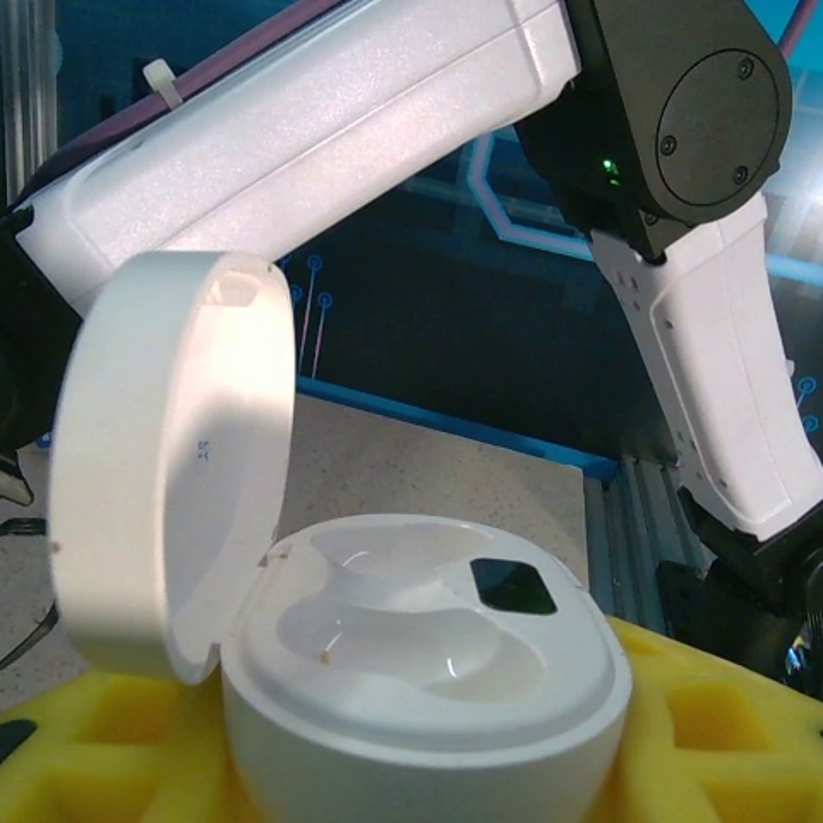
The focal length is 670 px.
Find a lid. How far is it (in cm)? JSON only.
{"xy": [132, 587], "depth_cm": 4.8}
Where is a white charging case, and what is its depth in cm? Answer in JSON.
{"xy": [422, 669], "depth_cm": 5.9}
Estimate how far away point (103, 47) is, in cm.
70.6
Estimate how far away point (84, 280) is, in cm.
19.8
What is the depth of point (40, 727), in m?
0.06
